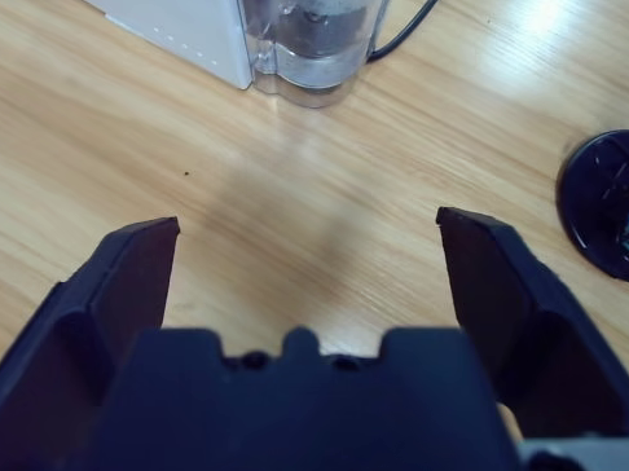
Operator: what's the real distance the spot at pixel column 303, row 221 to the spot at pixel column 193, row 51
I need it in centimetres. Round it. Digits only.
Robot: 14
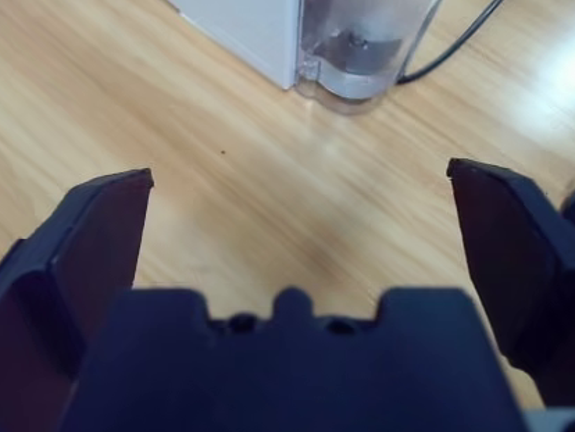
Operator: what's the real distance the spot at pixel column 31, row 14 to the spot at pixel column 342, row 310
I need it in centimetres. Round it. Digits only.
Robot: 36
